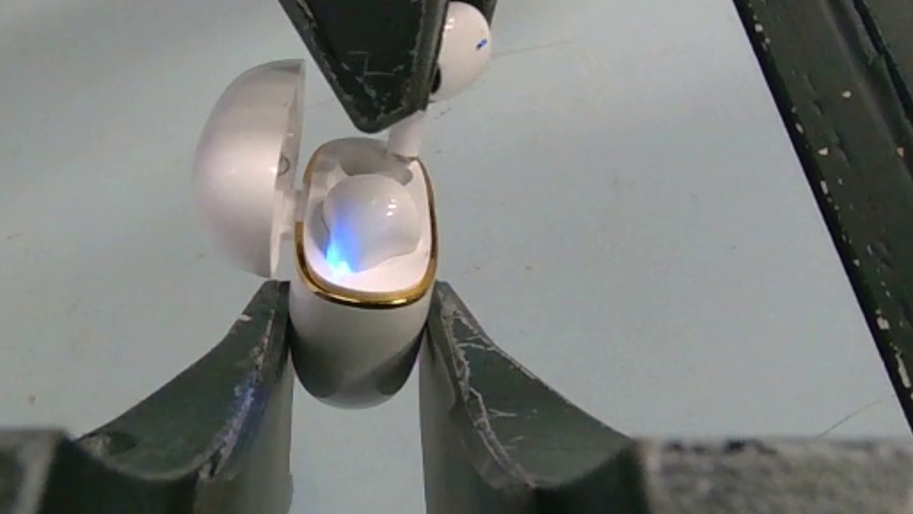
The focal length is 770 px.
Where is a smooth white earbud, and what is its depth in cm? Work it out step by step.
Pixel: (370, 212)
Edge pixels: (325, 227), (420, 219)
Apparent size = sqrt((420 - 325)**2 + (227 - 219)**2) = 95 px
Actual size ~ 1.5 cm
Distance = focal length * actual size / apparent size = 770 * 1.5 / 95 = 12.2 cm
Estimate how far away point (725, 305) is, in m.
0.399
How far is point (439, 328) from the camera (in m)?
0.118
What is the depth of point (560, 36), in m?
0.468
